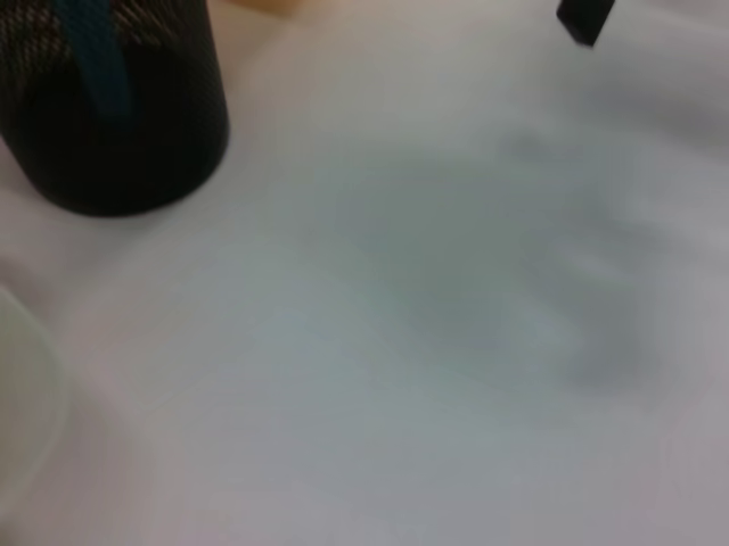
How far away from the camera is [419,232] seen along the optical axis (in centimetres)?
25.4

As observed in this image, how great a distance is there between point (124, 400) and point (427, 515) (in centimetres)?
10.0

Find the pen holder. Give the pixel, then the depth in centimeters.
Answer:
(108,115), 21.3 centimeters

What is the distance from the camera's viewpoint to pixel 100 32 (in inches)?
7.50

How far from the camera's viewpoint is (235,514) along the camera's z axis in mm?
205

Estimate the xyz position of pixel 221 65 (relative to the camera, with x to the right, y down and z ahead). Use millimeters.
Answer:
(-56, -88, 290)

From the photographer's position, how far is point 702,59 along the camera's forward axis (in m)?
0.301

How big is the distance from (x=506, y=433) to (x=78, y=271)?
0.505 ft

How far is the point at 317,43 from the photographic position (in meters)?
0.298

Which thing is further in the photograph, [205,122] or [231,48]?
[231,48]

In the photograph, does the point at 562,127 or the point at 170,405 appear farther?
the point at 562,127

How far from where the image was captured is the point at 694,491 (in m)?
0.212

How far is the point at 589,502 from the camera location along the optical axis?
21.0 centimetres

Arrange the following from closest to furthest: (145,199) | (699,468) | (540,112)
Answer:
(699,468) < (145,199) < (540,112)

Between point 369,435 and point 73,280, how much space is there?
4.50 inches

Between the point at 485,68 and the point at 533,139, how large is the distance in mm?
41

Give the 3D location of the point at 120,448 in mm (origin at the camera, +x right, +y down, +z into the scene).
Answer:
(-72, 53, 213)

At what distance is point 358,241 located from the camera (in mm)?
251
